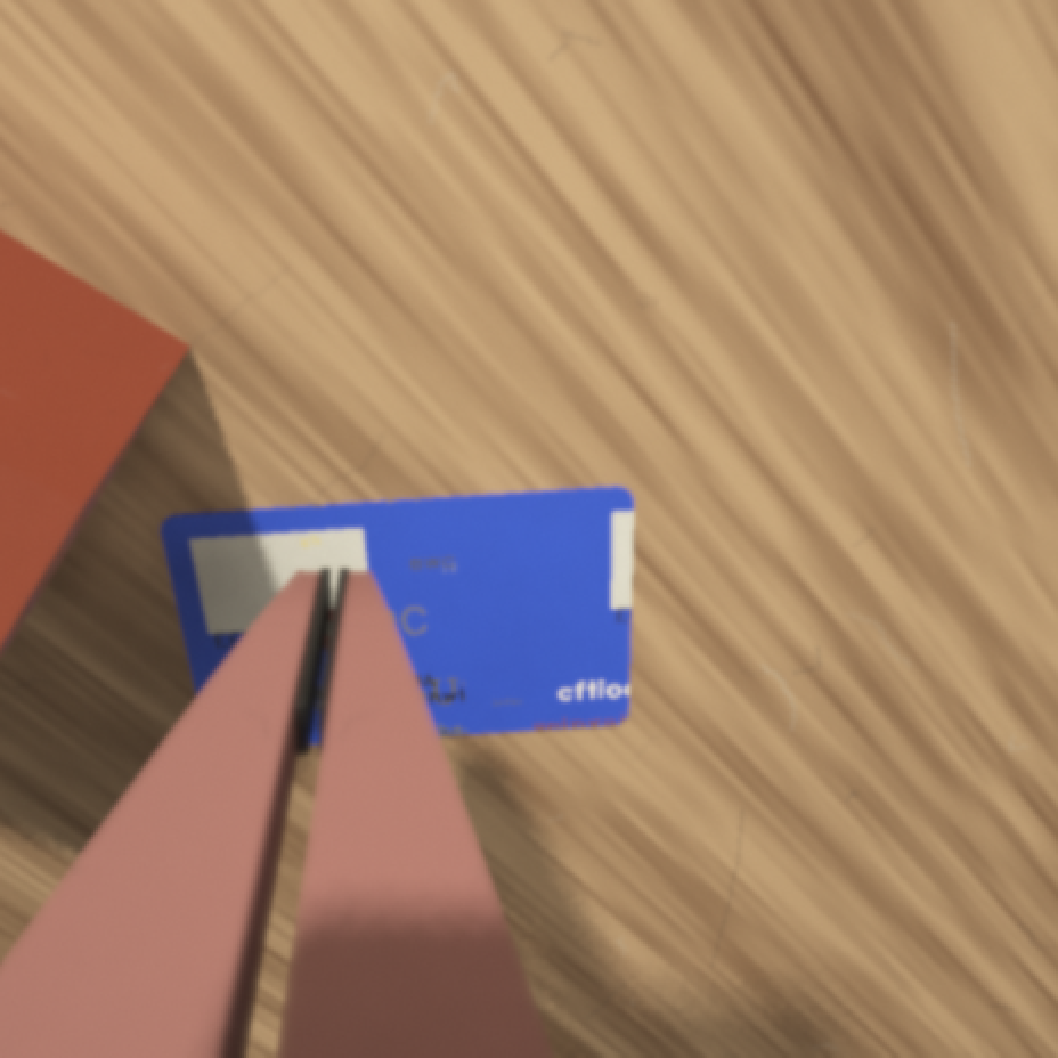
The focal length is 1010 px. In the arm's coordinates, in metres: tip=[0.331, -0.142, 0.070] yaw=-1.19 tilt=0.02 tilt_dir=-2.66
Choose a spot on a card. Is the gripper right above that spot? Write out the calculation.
Card: pixel (454, 589)
Spot straight below the gripper: (362, 412)
Gap right in the picture: about 0.016 m
Gap up in the picture: about -0.035 m
Picture right, in the arm's axes = (cos(yaw), sin(yaw)) = (cos(-1.19), sin(-1.19)) = (0.372, -0.928)
Picture up, in the arm's axes = (-sin(yaw), cos(yaw)) = (0.928, 0.372)
Move = gap right * picture right + gap up * picture up = 0.016 * (0.372, -0.928) + (-0.035) * (0.928, 0.372) = (-0.027, -0.028) m
Goal = tip + move = (0.331, -0.142) + (-0.027, -0.028) = (0.304, -0.170) m
Length of the move = sqrt((-0.027)^2 + (-0.028)^2) = 0.039 m
Lined up (within 0.02 m)? 0.039 >= 0.02, so no
